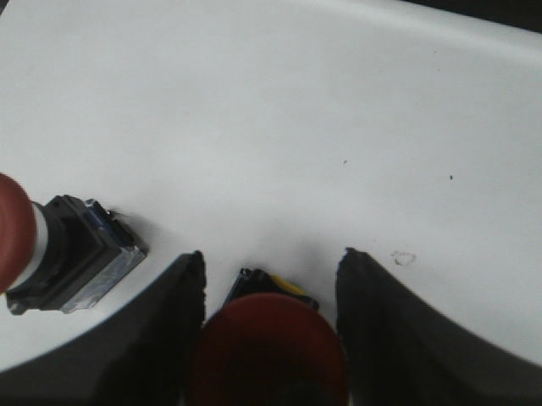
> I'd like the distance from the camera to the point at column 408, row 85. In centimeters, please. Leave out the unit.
19.3
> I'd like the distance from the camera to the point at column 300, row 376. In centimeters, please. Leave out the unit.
9.7
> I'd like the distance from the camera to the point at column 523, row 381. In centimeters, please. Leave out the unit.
6.2
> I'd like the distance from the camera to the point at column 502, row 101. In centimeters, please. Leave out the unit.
18.6
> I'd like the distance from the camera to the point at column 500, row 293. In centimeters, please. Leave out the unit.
16.6
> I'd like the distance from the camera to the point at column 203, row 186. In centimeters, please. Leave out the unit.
19.0
